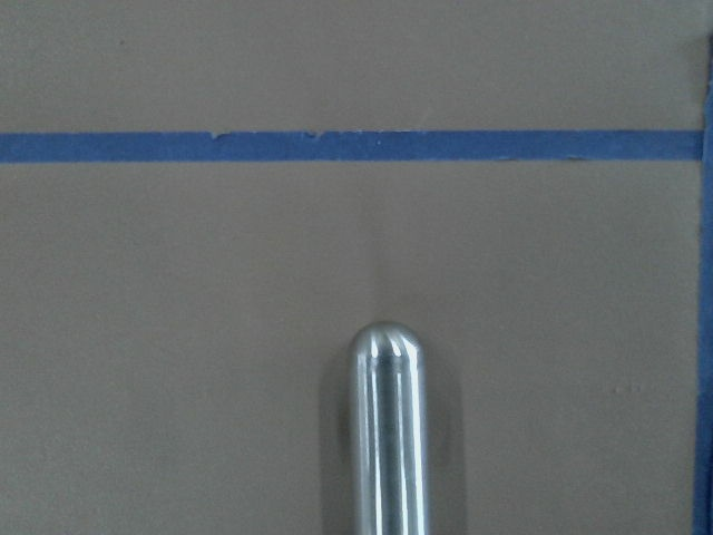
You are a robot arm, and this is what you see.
I'd like the distance from the camera to the surface at 105,501.
Answer: 18.1 cm
depth from camera for the surface at 5,518
Answer: 18.1 cm
In three-dimensional space, how far apart are the surface at 414,369 and the surface at 266,344?
Answer: 5.1 cm
In this picture, how far from the camera is the surface at 658,126?
Answer: 17.3 cm
From this vantage point, how far off is the surface at 378,299?
Answer: 17.7 cm
Tell me the distance from the viewpoint to the surface at 423,138.
Answer: 17.4 cm
Give the 3D distance separating the surface at 423,138 and the surface at 658,126.
Answer: 7.9 cm
I'd like the distance from the camera to the surface at 266,344.
Answer: 17.8 cm
